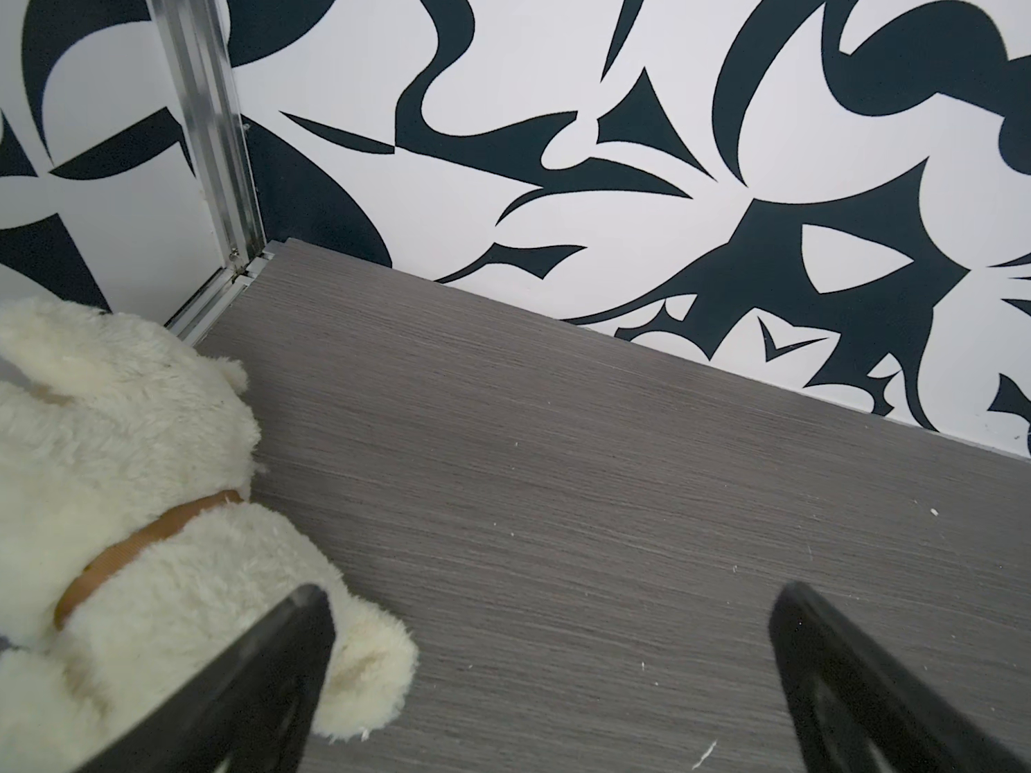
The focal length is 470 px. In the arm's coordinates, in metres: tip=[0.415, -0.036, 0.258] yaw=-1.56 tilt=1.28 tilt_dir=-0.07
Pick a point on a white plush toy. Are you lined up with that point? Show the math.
White plush toy: pixel (48, 469)
Going straight down, the gripper lands at: (430, 769)
Error right in the picture ≈ -0.189 m
Error up in the picture ≈ 0.078 m
Picture right, in the arm's axes = (cos(yaw), sin(yaw)) = (cos(-1.56), sin(-1.56)) = (0.011, -1.000)
Picture up, in the arm's axes = (-sin(yaw), cos(yaw)) = (1.000, 0.011)
Move = error right × picture right + error up × picture up = -0.189 × (0.011, -1.000) + 0.078 × (1.000, 0.011) = (0.076, 0.190) m
Target = tip + move = (0.415, -0.036) + (0.076, 0.190) = (0.491, 0.154) m
Distance to move = √(0.076² + 0.190²) = 0.205 m
Lined up (within 0.02 m)? 0.205 ≥ 0.02, so no
